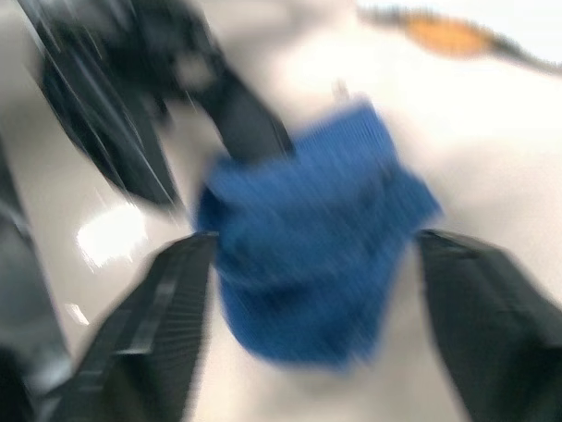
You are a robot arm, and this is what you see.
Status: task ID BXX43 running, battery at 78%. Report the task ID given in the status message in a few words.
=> Task ID BXX43
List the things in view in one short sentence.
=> A blue cloth, black gripper fingers, a dark mechanical arm and a blurry orange item are on or above a pale surface.
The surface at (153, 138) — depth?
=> 0.128 metres.
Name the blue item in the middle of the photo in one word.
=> Cloth
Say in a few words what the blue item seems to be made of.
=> Soft fabric
